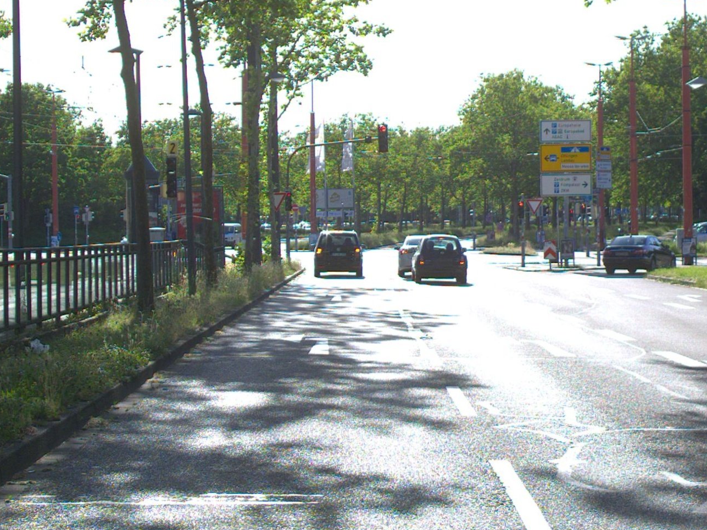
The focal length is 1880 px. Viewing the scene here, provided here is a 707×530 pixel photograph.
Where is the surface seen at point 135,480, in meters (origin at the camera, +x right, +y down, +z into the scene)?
(-1.35, 1.32, 11.64)

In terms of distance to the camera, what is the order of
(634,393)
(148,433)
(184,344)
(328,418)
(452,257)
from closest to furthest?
(148,433), (328,418), (634,393), (184,344), (452,257)

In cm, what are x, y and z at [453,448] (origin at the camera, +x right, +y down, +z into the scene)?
(71, 130, 1337)

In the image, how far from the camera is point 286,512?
34.0 feet

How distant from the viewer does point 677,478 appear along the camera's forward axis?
1186 cm

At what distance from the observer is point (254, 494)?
1112cm

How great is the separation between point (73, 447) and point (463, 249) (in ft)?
152

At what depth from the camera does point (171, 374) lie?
19286 mm

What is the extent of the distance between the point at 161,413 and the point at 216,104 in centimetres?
2428

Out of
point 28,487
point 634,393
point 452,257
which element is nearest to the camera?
point 28,487

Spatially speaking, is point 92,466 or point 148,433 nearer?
point 92,466

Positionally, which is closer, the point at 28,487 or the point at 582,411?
the point at 28,487

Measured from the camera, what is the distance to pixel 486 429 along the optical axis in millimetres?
14689

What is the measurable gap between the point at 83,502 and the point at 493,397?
741 centimetres

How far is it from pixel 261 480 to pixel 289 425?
3316 mm

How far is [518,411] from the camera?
16190 millimetres

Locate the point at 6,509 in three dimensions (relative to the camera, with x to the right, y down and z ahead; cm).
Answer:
(-192, 134, 1042)

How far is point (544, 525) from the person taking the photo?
9866 millimetres

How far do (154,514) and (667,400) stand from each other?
806 cm

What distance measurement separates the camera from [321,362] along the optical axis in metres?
22.2

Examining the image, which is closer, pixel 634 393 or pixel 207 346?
pixel 634 393

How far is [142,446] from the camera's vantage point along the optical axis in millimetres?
13468

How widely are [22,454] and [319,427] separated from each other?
11.6 ft
